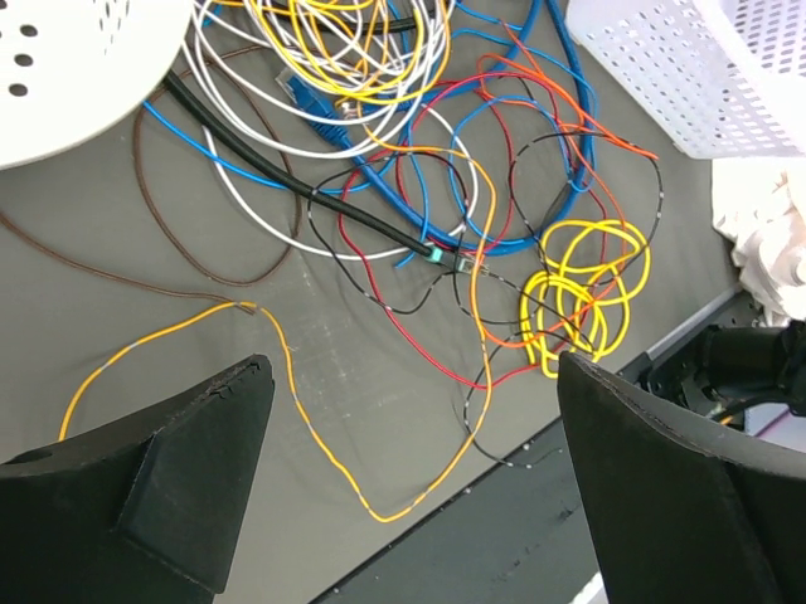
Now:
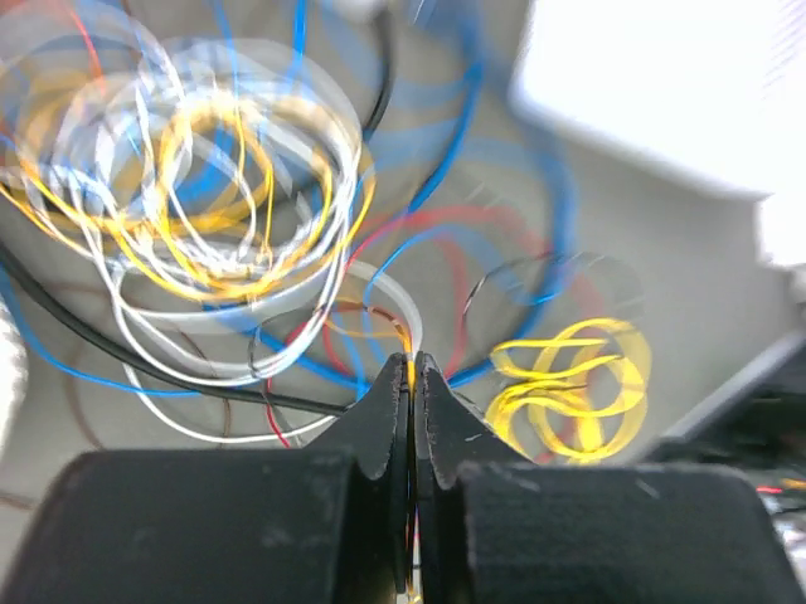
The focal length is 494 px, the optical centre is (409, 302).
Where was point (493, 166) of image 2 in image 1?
[542, 72]
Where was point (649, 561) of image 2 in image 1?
on the gripper
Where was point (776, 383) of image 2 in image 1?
[720, 325]
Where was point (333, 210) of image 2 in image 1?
[423, 52]
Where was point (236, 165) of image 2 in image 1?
out of view
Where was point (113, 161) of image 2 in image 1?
out of view
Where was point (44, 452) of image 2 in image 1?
[94, 197]
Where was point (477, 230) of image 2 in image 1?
[527, 121]
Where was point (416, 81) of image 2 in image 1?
out of view
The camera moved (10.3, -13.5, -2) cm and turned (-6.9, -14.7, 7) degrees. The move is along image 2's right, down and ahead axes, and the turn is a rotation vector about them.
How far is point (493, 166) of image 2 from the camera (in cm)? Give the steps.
In image 1: (542, 72)
Lens distortion: small
Corrected for the turn = (542, 72) rotated by (6.9, 14.7, -7) degrees = (667, -62)
Shift in y = -62 − 166 = -228 px
Pixels from centre = -62 − 302 = -364 px
Depth = (focal length × move down − pixels from centre × move ahead) ÷ shift = (494 × (-13.5) − (-364) × (-2)) ÷ (-228) = (-6669 − 728) ÷ (-228) = -7397 ÷ (-228) = 32.4 cm
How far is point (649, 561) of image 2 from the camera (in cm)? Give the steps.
In image 1: it moves with the camera, so can't triangulate
Estimated depth ≈ 2.9 cm
